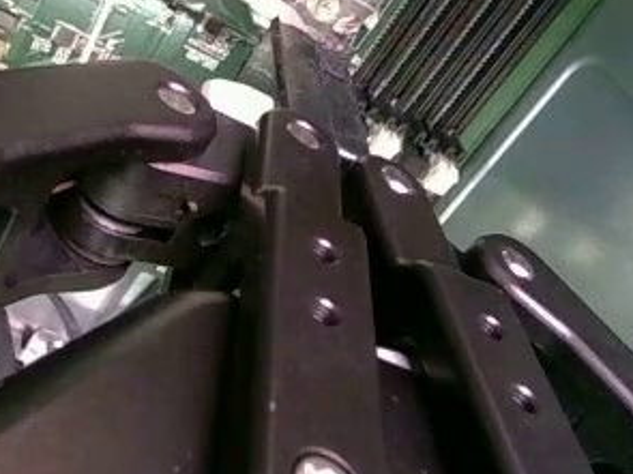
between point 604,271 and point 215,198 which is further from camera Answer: point 604,271
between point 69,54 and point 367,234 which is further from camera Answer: point 69,54
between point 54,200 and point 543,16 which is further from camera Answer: point 543,16
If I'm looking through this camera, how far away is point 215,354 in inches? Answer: 3.2 inches
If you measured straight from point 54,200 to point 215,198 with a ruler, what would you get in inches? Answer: 0.8 inches
